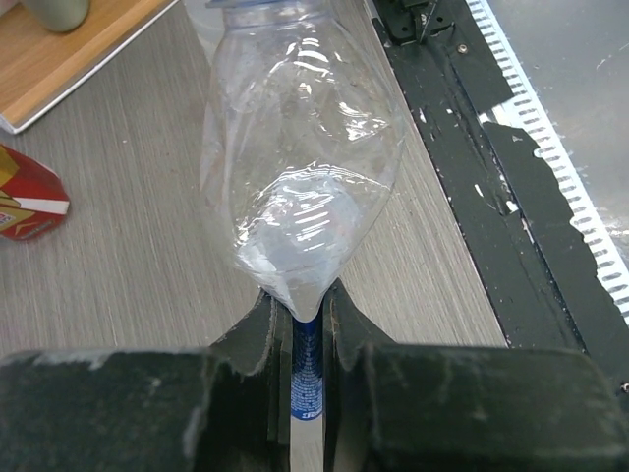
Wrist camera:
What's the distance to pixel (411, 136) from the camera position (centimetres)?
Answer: 38.5 centimetres
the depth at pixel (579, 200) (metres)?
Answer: 0.361 metres
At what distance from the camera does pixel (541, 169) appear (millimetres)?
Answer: 367 millimetres
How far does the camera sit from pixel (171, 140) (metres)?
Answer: 0.394 metres
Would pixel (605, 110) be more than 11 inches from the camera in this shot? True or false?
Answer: true
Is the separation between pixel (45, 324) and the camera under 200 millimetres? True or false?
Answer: false
